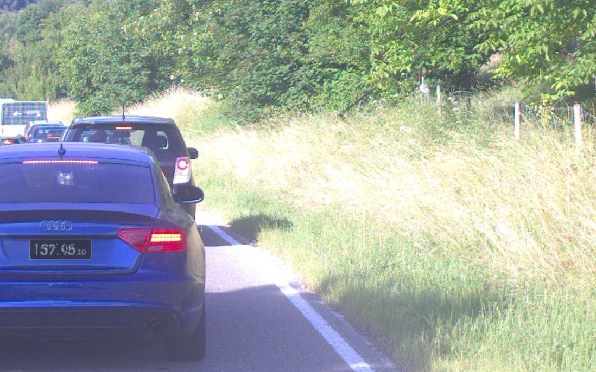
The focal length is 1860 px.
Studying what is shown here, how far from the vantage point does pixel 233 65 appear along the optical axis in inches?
2512

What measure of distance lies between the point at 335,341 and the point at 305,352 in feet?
1.74

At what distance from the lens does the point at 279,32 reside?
2133 inches

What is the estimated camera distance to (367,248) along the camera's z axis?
20995 mm

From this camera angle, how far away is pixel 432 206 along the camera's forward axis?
2188 cm

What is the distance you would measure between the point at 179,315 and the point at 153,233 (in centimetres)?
50

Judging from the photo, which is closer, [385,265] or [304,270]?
[385,265]

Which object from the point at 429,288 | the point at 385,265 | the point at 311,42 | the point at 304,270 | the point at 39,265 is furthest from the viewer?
the point at 311,42

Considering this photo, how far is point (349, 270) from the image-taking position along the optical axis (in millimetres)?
18071

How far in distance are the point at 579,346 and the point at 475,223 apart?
773 cm

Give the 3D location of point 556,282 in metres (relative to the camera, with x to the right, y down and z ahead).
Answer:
(1.91, 0.71, 13.84)

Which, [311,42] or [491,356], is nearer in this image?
[491,356]

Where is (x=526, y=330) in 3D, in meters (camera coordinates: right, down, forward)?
(1.48, 0.93, 12.16)

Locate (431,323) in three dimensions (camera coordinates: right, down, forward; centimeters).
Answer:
(96, 99, 1348)

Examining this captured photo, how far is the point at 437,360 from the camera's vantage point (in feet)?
38.0

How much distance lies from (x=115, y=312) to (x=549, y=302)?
3964 mm

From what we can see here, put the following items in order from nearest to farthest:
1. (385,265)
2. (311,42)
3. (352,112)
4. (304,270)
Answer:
(385,265), (304,270), (352,112), (311,42)

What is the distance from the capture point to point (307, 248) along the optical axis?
20984mm

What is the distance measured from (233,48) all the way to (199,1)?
272 cm

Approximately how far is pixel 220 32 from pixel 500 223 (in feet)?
138

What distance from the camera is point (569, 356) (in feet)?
36.8

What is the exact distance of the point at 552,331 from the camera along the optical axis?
39.1 ft

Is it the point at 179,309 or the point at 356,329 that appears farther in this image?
the point at 356,329
